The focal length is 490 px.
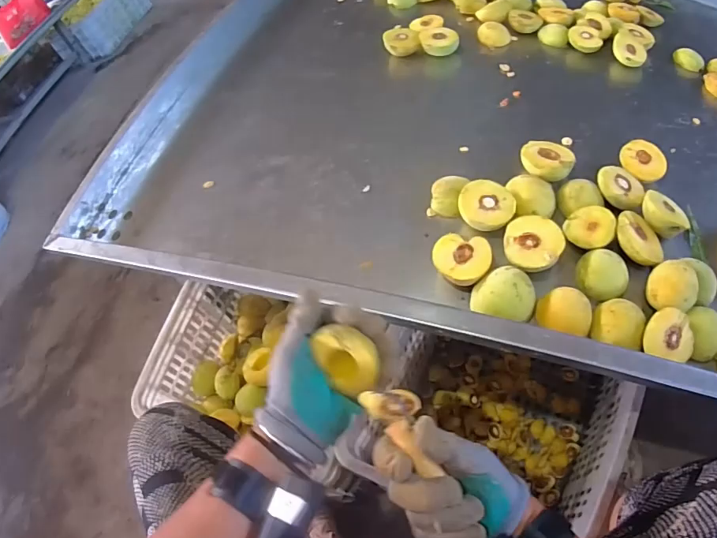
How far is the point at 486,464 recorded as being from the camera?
0.336 m

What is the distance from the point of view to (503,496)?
33.4 cm

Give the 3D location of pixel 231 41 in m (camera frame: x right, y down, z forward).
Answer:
(-0.279, -0.525, 0.984)

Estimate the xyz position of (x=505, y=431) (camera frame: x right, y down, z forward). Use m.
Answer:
(0.252, 0.270, 0.764)

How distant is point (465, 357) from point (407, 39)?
0.587 m

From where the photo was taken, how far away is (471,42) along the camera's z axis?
2.625 ft

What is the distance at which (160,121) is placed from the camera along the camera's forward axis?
85.8cm

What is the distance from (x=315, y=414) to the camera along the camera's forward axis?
1.259 ft

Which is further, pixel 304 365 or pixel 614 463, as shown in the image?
pixel 614 463

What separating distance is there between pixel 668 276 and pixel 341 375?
1.159 feet

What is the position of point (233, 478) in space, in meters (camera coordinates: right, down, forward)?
(-0.099, 0.161, 0.344)

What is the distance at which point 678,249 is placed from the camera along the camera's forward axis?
1.667 feet

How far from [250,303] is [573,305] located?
588mm

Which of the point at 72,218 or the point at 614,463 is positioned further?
the point at 72,218

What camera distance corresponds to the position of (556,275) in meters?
0.529

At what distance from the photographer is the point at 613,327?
437 mm

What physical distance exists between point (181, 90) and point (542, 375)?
89.6 centimetres

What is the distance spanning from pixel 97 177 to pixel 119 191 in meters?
0.050

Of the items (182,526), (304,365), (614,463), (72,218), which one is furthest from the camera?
(72,218)

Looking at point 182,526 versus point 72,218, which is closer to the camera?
point 182,526

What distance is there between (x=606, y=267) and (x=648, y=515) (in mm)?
259

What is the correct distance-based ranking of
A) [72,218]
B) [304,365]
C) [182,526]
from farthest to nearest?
[72,218]
[304,365]
[182,526]

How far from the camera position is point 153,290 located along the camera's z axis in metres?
1.169
